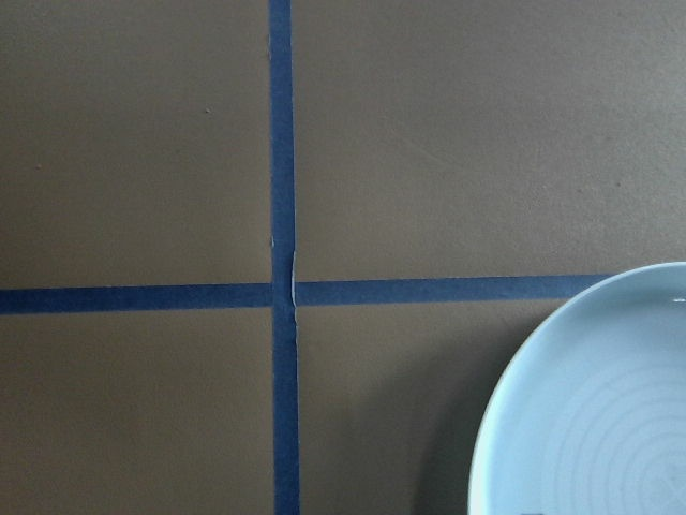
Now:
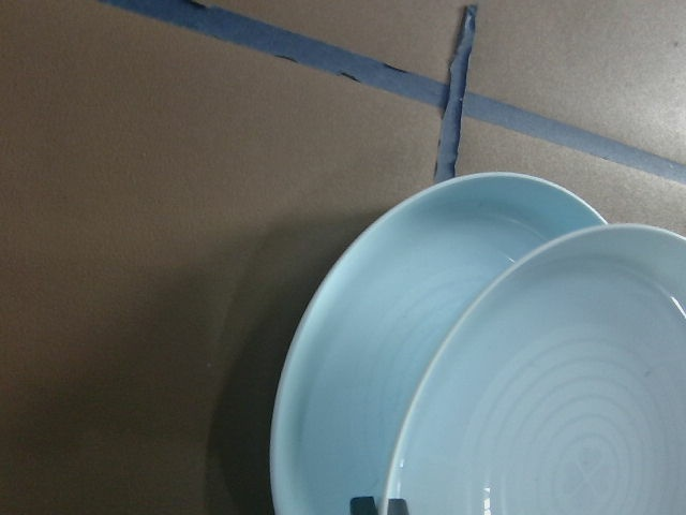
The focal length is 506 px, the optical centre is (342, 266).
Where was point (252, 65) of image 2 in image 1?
out of view
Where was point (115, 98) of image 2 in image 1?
out of view
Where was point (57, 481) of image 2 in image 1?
out of view
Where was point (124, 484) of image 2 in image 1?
out of view
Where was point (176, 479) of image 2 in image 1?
out of view
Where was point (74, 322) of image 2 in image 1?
out of view
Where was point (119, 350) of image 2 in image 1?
out of view
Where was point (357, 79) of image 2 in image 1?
out of view
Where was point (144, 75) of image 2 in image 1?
out of view
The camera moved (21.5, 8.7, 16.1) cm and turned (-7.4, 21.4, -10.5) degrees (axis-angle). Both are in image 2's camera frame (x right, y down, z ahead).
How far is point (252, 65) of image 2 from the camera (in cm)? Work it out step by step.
Same point in image 1: out of view, so can't triangulate
Estimated depth ≈ 16.1 cm
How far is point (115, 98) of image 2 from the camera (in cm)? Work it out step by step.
Same point in image 1: out of view, so can't triangulate
Estimated depth ≈ 14.5 cm
